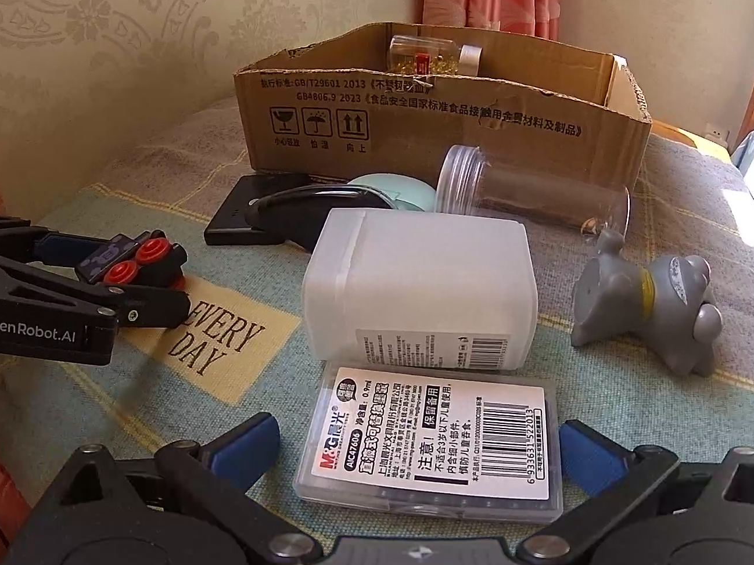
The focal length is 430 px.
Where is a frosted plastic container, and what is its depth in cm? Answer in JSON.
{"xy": [423, 282], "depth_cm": 14.8}
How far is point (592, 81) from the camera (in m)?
0.365
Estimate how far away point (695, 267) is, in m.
0.163
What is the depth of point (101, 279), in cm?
16.8
